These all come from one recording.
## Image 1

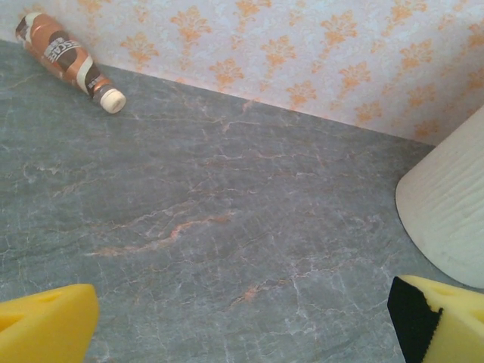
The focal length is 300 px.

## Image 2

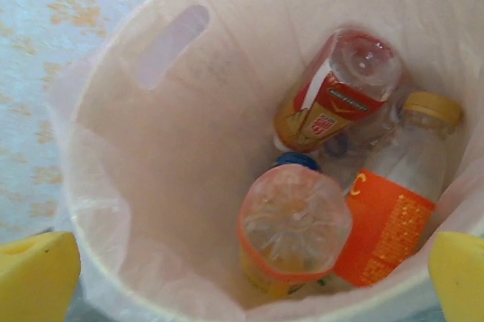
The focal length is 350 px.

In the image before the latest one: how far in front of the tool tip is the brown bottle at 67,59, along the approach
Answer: 354 millimeters
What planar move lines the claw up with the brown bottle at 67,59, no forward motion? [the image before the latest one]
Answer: 235 millimeters to the left, then 48 millimeters up
